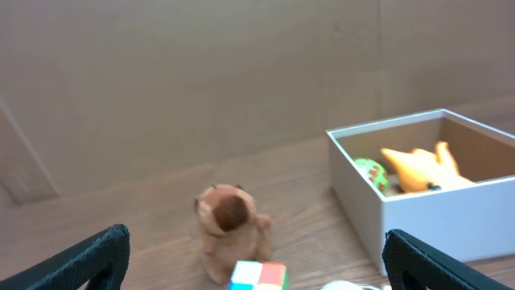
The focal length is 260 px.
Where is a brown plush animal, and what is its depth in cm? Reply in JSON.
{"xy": [235, 226], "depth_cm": 29.0}
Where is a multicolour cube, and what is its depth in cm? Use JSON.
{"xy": [256, 276], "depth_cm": 25.6}
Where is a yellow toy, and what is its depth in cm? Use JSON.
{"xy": [428, 170], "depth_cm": 34.0}
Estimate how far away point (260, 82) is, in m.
0.577
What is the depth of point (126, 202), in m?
0.536
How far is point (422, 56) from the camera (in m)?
0.611
